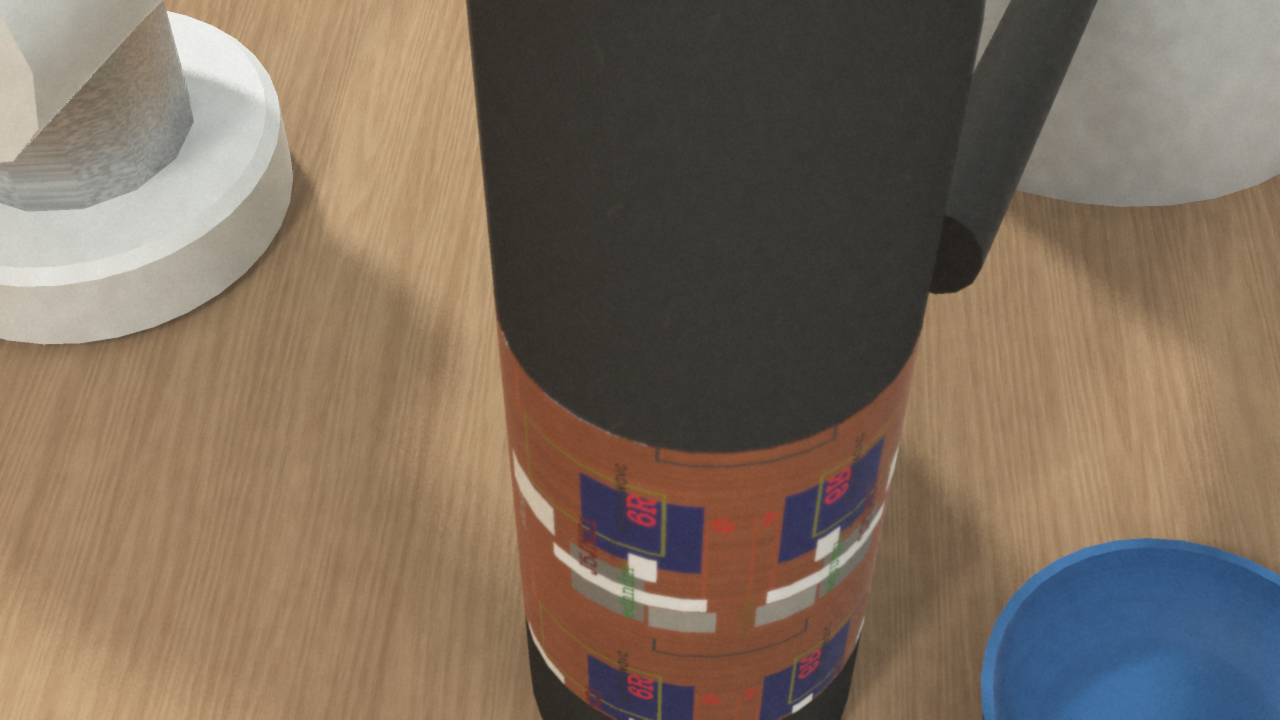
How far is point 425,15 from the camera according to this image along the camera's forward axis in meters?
0.642

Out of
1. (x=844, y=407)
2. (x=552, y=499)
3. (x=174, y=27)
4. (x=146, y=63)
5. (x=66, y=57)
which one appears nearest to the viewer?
(x=844, y=407)

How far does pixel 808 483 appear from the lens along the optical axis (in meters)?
0.336

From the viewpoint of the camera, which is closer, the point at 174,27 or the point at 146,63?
the point at 146,63

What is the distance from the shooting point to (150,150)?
531 mm

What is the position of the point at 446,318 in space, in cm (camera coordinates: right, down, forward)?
(-6.2, -1.3, 54.7)

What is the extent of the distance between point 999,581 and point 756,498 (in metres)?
0.174

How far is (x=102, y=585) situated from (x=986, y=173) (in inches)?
10.68

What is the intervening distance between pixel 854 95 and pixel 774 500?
10.1 centimetres

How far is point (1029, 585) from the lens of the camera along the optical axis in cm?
45.2

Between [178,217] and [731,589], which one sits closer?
[731,589]

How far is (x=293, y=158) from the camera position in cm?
59.3

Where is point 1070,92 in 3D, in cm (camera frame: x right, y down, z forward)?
(13.7, -8.5, 54.5)

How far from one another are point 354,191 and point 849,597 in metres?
0.266

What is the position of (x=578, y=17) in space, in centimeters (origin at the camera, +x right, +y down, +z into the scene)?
(-0.9, -5.2, 26.1)

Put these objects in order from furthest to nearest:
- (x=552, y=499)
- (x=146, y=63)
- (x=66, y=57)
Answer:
(x=146, y=63) > (x=66, y=57) > (x=552, y=499)

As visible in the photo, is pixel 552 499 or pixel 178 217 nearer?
pixel 552 499

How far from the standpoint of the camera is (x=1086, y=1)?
464 mm

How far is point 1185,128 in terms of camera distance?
1.808ft

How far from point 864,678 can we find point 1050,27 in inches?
7.10

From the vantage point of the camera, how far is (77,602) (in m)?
0.480

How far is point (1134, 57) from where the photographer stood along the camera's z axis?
20.79 inches

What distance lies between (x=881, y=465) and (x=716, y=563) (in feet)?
0.133
